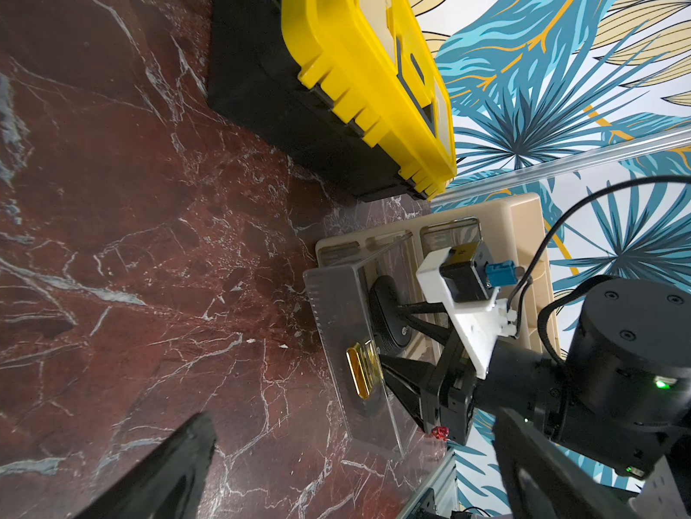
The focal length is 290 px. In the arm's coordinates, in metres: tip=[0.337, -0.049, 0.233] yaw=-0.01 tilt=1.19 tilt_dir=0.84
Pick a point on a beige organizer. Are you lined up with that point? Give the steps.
Beige organizer: at (505, 222)
Where the gripper would land, going straight down: (90, 387)
Error right in the picture ~ 0.192 m
Error up in the picture ~ 0.128 m
Picture right, in the arm's axes = (cos(yaw), sin(yaw)) = (cos(-0.01), sin(-0.01)) = (1.000, -0.010)
Picture up, in the arm's axes = (-sin(yaw), cos(yaw)) = (0.010, 1.000)
Move = error right * picture right + error up * picture up = 0.192 * (1.000, -0.010) + 0.128 * (0.010, 1.000) = (0.193, 0.126) m
Target = tip + move = (0.337, -0.049) + (0.193, 0.126) = (0.530, 0.077) m
Length of the move = sqrt(0.193**2 + 0.126**2) = 0.230 m
Lined up (within 0.02 m)? 0.230 >= 0.02, so no
